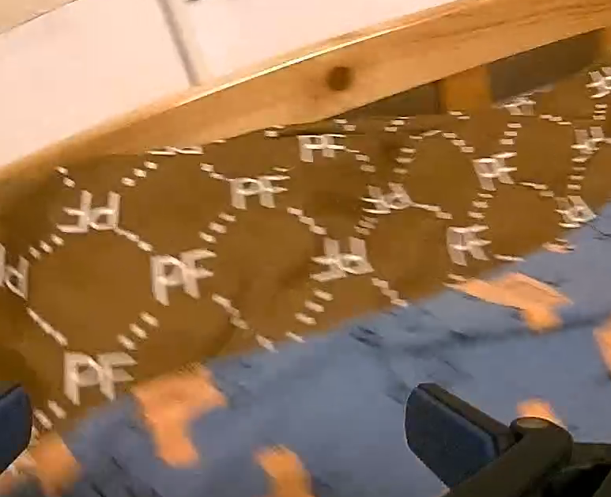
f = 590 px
| the wooden bed rail at (372, 70) depth estimate (centimetres) | 45.4 |
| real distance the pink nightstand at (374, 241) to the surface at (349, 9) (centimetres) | not visible |
| nearer of the brown patterned bedspread at (214, 252) and the surface at (418, 36) | brown patterned bedspread at (214, 252) |
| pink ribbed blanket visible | no |
